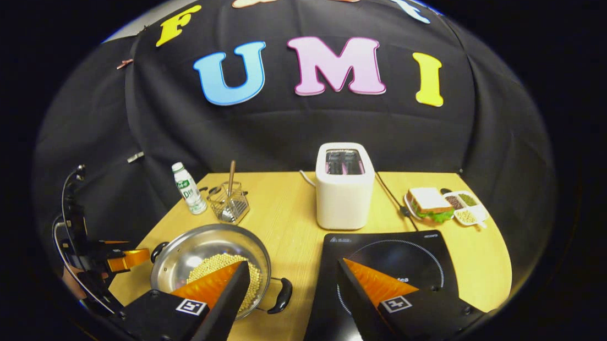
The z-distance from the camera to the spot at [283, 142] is 79.7 centimetres.
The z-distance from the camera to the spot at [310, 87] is 67.7 centimetres.
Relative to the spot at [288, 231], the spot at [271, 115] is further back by 28.7 centimetres.
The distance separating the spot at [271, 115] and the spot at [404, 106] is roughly 60.3 centimetres.
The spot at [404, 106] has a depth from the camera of 67.4 centimetres.
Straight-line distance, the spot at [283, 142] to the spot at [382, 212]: 53.4 centimetres.
